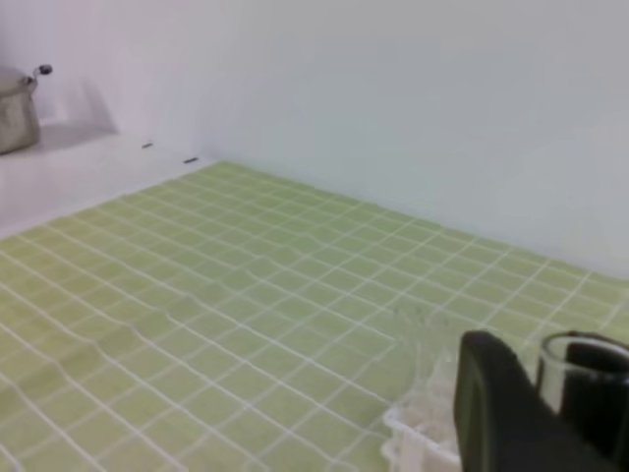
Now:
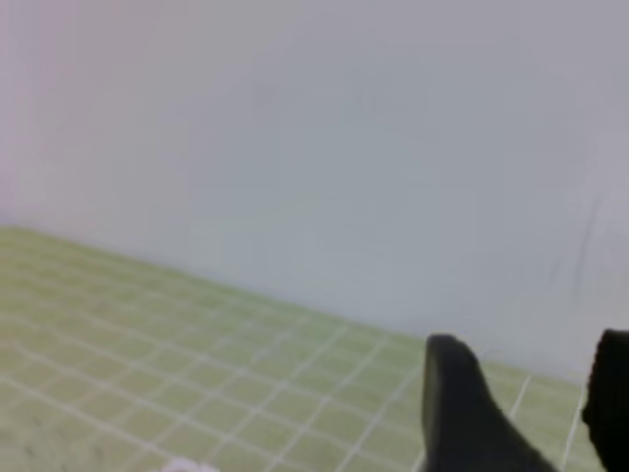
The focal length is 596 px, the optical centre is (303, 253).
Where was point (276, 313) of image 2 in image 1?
[478, 248]
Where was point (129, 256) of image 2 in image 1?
[331, 190]
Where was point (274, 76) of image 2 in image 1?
[503, 31]
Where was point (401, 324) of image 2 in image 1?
[600, 265]
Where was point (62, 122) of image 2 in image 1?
[283, 69]
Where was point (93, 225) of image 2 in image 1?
[301, 162]
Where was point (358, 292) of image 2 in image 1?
[559, 234]
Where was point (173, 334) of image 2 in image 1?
[390, 260]
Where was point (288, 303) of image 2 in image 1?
[486, 240]
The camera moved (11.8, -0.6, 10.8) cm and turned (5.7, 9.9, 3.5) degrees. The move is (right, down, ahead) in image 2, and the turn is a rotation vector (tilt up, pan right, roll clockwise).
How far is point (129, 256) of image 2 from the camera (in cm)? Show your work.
In image 1: (331, 190)
Lens distortion: small
With the camera's turn undone = (331, 190) rotated by (-5.7, -9.9, -3.5) degrees = (226, 251)
Parallax in x = 226 - 129 = 97 px
Pixels from centre = 226 - 303 = -77 px
Depth = (focal length * move right - pixels from centre * move ahead) / parallax = (596 * 11.8 - (-77) * 10.8) / 97 = (7032.8 - (-831.6)) / 97 = 7864.4 / 97 = 81.1 cm
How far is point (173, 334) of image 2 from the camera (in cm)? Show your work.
In image 1: (390, 260)
Lens distortion: small
With the camera's turn undone = (390, 260) rotated by (-5.7, -9.9, -3.5) degrees = (289, 317)
Parallax in x = 289 - 173 = 116 px
Pixels from centre = 289 - 303 = -14 px
Depth = (focal length * move right - pixels from centre * move ahead) / parallax = (596 * 11.8 - (-14) * 10.8) / 116 = (7032.8 - (-151.2)) / 116 = 7184 / 116 = 61.9 cm
